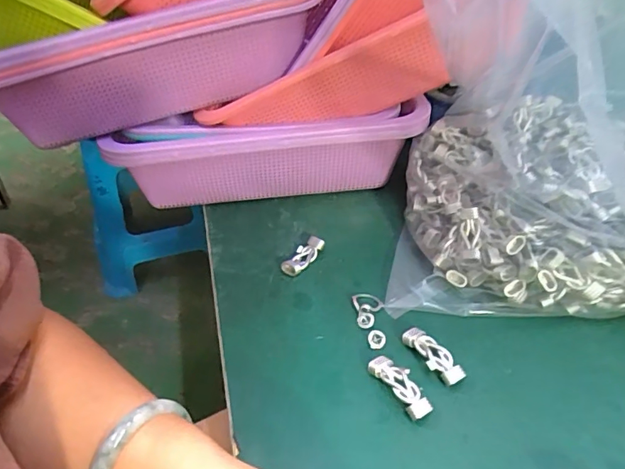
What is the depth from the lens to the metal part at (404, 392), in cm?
30.1
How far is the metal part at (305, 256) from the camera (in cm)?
41.0
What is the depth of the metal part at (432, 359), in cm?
31.7
